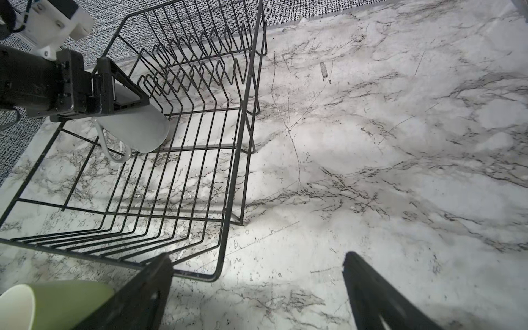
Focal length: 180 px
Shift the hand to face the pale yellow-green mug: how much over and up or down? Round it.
9 inches left and 6 inches down to line up with the pale yellow-green mug.

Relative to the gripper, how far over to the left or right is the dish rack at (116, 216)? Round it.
For the dish rack: 11 inches left.

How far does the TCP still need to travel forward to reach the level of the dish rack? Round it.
About 8 inches.

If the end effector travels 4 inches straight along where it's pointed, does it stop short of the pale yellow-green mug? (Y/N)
N

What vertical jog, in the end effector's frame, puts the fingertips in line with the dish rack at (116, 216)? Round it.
The gripper's vertical error to the dish rack at (116, 216), expressed in its own frame, is 6 inches down.

